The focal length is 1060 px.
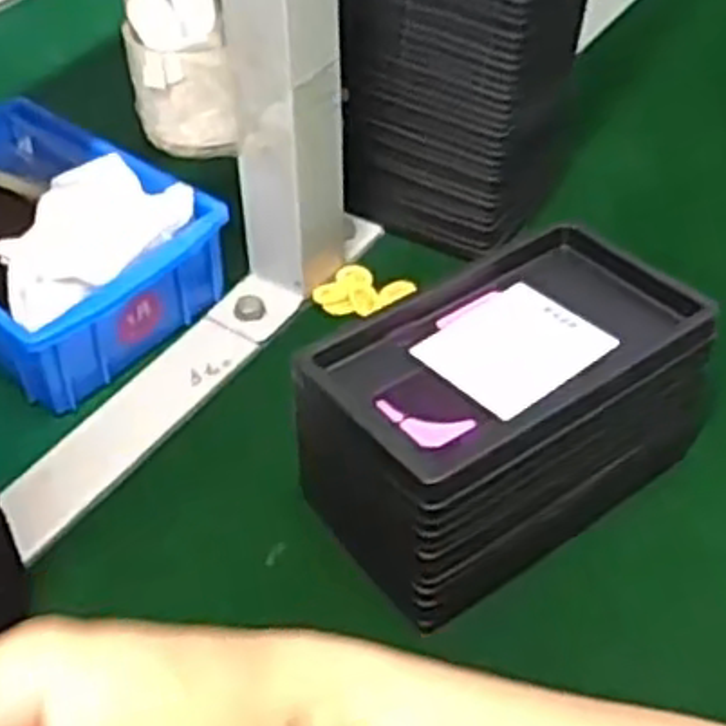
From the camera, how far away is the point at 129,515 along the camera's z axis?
497 millimetres

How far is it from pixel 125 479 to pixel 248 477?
5.9cm

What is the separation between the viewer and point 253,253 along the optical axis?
59.9 cm

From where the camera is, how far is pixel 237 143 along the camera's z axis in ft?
1.77

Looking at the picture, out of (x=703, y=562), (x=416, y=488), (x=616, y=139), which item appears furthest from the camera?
(x=616, y=139)

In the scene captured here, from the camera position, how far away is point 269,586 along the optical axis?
1.535 feet

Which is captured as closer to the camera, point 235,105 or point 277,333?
point 235,105

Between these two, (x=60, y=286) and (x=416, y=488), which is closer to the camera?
(x=416, y=488)

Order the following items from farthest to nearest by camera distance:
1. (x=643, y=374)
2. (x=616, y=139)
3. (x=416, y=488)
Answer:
(x=616, y=139) → (x=643, y=374) → (x=416, y=488)

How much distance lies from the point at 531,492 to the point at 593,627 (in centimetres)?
7.0

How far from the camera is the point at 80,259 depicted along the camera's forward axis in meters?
0.54

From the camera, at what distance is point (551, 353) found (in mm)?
453

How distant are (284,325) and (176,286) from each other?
0.210 feet

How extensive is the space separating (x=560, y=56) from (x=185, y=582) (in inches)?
13.88

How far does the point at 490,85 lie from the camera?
1.782 feet

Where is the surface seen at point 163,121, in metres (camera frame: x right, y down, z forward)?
(-0.106, -0.128, 0.548)

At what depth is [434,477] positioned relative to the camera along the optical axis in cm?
38.9

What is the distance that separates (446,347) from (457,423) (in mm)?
46

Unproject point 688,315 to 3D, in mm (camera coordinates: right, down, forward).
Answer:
(138, -21, 460)

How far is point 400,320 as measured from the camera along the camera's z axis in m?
0.47

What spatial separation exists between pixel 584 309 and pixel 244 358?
186 millimetres

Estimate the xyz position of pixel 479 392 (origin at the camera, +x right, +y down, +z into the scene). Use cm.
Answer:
(4.7, 1.2, 44.1)

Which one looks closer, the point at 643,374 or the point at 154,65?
the point at 643,374
